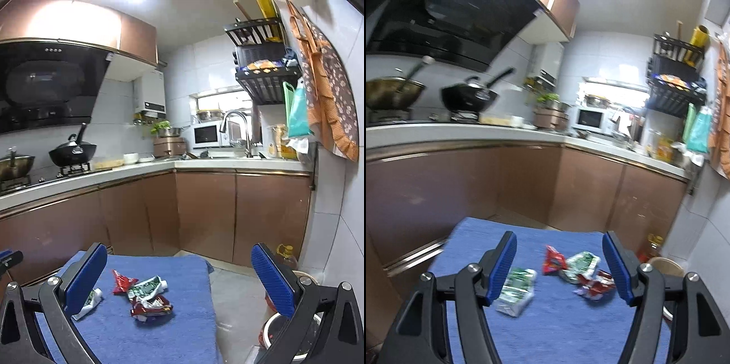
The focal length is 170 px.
From this vantage point, how far off is the dark red wrapper @ (594, 286)?
(A) 336mm (B) 196mm
(A) 336mm

As seen in the photo, which lies farther from the camera: the green-white wrapper @ (516, 291) or the blue cloth-covered table @ (556, 330)?
(A) the green-white wrapper (B) the blue cloth-covered table
(A) the green-white wrapper

Does point (442, 207) lie beyond 800mm of the camera?
(A) No (B) Yes
(A) No

Depth of point (631, 241) from the viewer?
(A) 3422mm (B) 1911mm (C) 1067mm (D) 6130mm
(C) 1067mm

Please report the distance between the lens and point (516, 103).
(A) 5108mm (B) 3323mm (C) 1407mm (D) 2162mm
(C) 1407mm

What's the extra depth of point (559, 139) beyond point (471, 179)?
(A) 1773mm (B) 3269mm (C) 961mm (D) 521mm
(D) 521mm

Work out how far point (483, 320) is from the blue cloth-covered table @ (556, 330).
(A) 324mm (B) 533mm (C) 877mm
(A) 324mm

Give me the depth of point (690, 260).
(A) 1308mm (B) 684mm (C) 358mm
(B) 684mm

